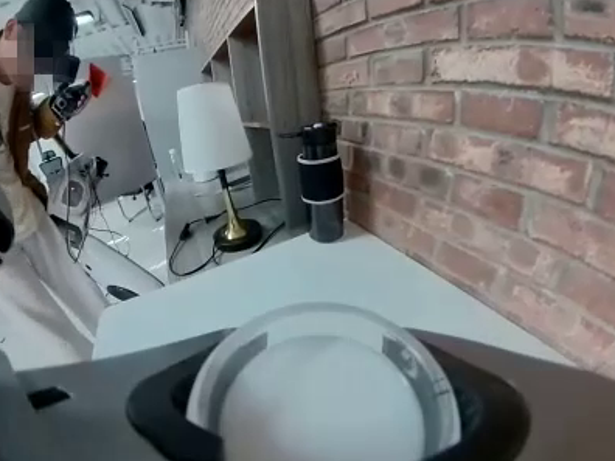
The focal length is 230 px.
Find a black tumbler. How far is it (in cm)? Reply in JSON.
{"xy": [320, 162], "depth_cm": 43.4}
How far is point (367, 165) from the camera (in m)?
0.48
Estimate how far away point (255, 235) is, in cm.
58.9
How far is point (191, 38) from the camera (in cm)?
214.7
